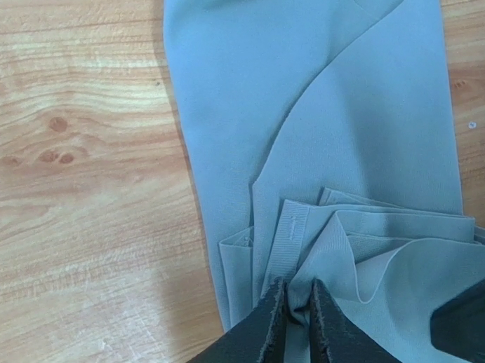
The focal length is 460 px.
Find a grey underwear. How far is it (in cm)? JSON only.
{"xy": [340, 104], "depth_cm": 15.8}
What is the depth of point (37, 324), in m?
0.144
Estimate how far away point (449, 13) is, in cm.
17.2
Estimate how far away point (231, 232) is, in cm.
15.3
